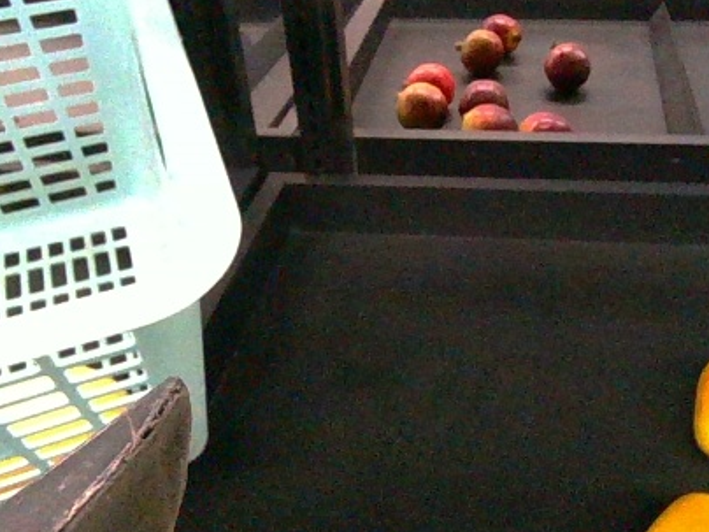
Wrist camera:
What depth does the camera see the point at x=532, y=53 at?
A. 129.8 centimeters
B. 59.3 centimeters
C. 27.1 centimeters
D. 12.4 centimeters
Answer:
A
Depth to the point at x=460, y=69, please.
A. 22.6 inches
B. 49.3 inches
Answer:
B
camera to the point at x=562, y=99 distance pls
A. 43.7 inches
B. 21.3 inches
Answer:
A
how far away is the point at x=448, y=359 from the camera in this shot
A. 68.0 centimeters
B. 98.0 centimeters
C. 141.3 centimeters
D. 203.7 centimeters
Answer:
A
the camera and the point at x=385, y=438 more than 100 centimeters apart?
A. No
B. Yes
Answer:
A
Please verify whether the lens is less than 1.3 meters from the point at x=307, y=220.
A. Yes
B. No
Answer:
A
